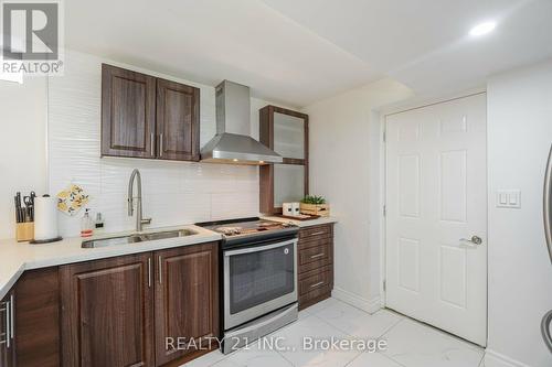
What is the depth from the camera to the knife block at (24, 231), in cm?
161.9
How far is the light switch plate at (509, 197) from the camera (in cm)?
164.5
